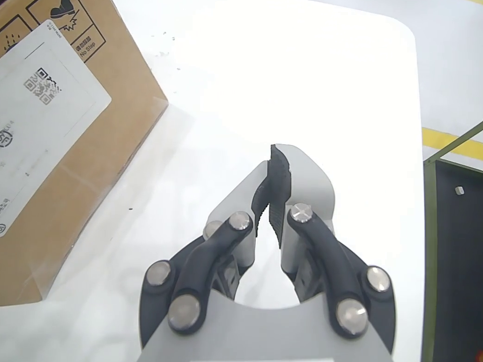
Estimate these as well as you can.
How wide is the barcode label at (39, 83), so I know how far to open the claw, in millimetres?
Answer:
18 millimetres
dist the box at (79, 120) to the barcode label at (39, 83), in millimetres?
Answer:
40 millimetres
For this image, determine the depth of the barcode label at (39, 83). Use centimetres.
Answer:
13.6 centimetres
